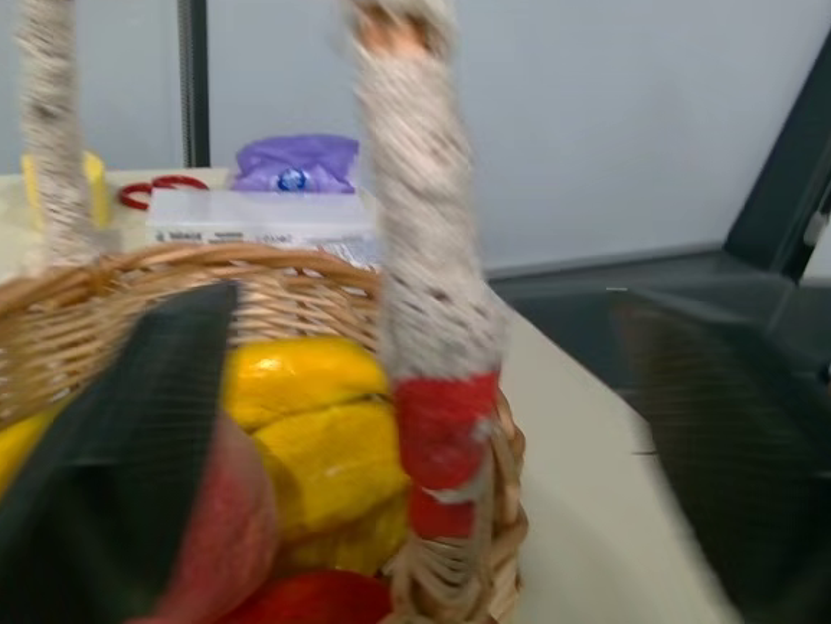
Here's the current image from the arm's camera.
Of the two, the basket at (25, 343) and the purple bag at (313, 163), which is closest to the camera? basket
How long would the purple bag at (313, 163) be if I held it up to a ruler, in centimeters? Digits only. 11.4
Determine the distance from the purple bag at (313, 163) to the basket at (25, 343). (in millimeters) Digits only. 384
